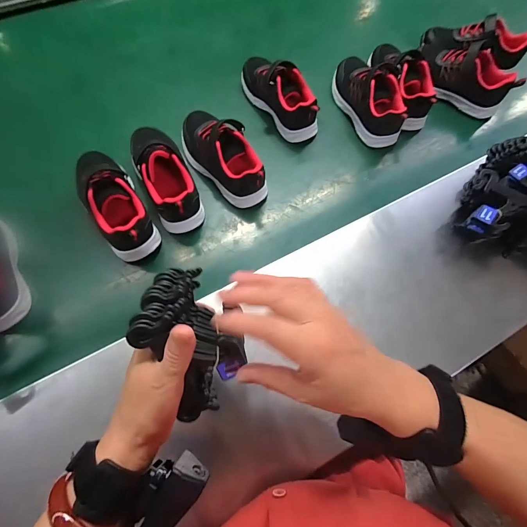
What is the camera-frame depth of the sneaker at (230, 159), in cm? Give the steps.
Edges: (198, 110), (248, 208)
Physical span across the view ≈ 17.7 cm
Span in the image = sqrt((248 - 198)^2 + (208 - 110)^2) = 110 px
Focal length ≈ 300 px
Depth = focal length * physical span / span in the image = 300 * 17.7 / 110 = 48.3 cm
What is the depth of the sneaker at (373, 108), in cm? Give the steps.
Edges: (342, 60), (397, 140)
Physical span across the view ≈ 17.6 cm
Span in the image = sqrt((397 - 342)^2 + (140 - 60)^2) = 97 px
Depth = focal length * physical span / span in the image = 300 * 17.6 / 97 = 54.4 cm
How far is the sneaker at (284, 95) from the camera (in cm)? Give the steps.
Edges: (246, 60), (316, 135)
Physical span across the view ≈ 18.3 cm
Span in the image = sqrt((316 - 246)^2 + (135 - 60)^2) = 103 px
Depth = focal length * physical span / span in the image = 300 * 18.3 / 103 = 53.3 cm
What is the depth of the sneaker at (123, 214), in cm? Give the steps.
Edges: (84, 153), (146, 257)
Physical span across the view ≈ 17.9 cm
Span in the image = sqrt((146 - 84)^2 + (257 - 153)^2) = 121 px
Depth = focal length * physical span / span in the image = 300 * 17.9 / 121 = 44.4 cm
